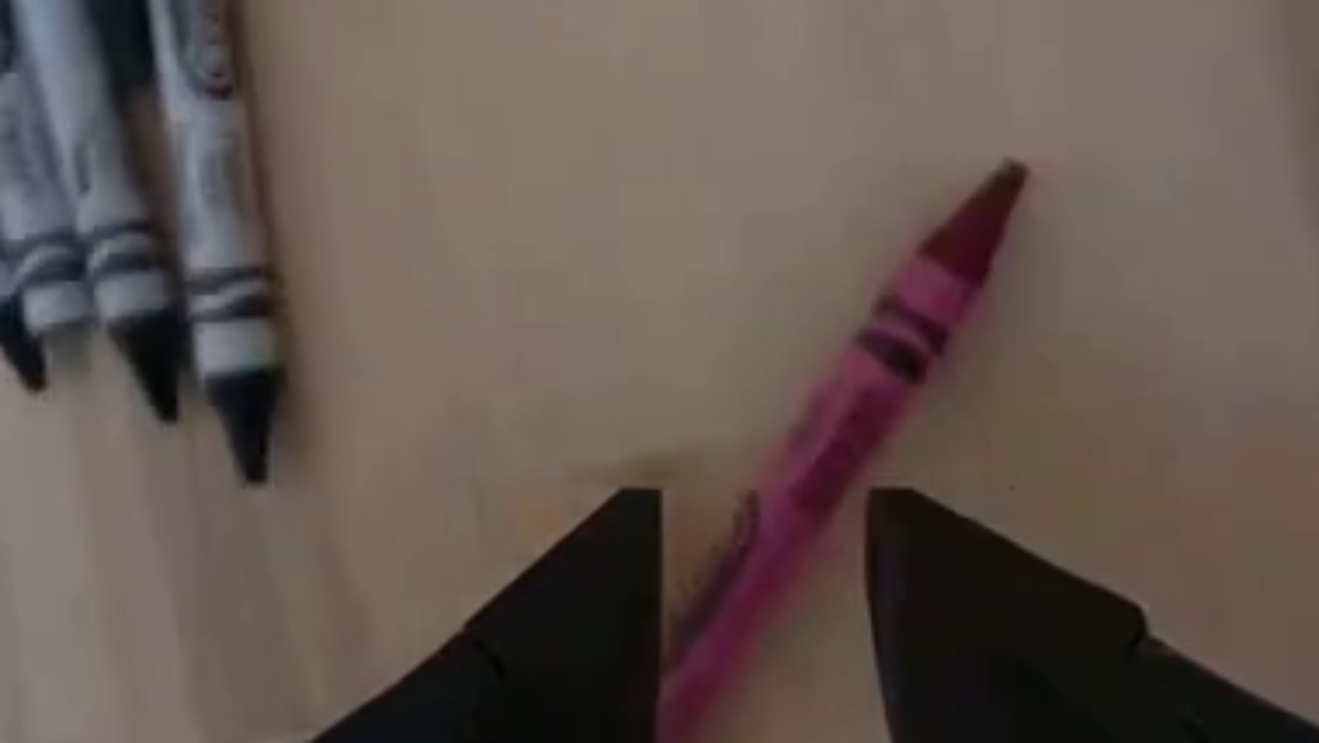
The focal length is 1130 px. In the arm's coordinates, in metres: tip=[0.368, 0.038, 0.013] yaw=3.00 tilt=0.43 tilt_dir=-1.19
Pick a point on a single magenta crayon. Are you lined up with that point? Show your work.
Single magenta crayon: pixel (824, 435)
Spot straight below the gripper: (801, 530)
Offset right in the picture ≈ 0.003 m
Offset up in the picture ≈ 0.010 m
Picture right, in the arm's axes = (cos(yaw), sin(yaw)) = (cos(3.00), sin(3.00)) = (-0.990, 0.141)
Picture up, in the arm's axes = (-sin(yaw), cos(yaw)) = (-0.141, -0.990)
Move = offset right × picture right + offset up × picture up = 0.003 × (-0.990, 0.141) + 0.010 × (-0.141, -0.990) = (-0.004, -0.009) m
New position = tip + move = (0.368, 0.038) + (-0.004, -0.009) = (0.364, 0.029) m
Distance to move = √((-0.004)² + (-0.009)²) = 0.010 m
Lined up (within 0.02 m)? 0.010 < 0.02, so yes
